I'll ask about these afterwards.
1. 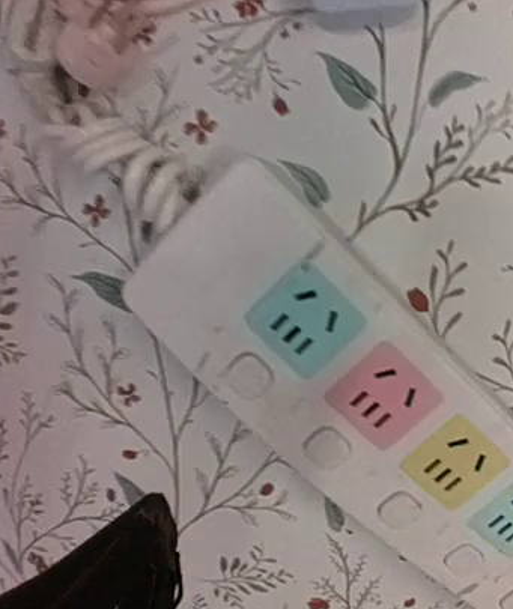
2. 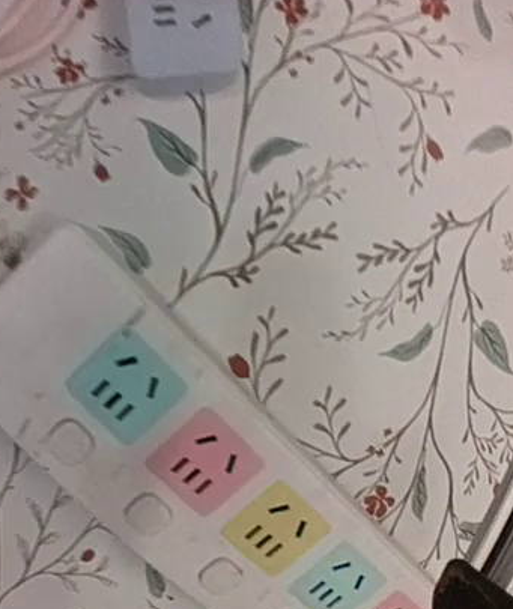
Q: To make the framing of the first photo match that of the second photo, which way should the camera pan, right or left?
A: Right.
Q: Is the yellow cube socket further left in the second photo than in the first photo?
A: Yes.
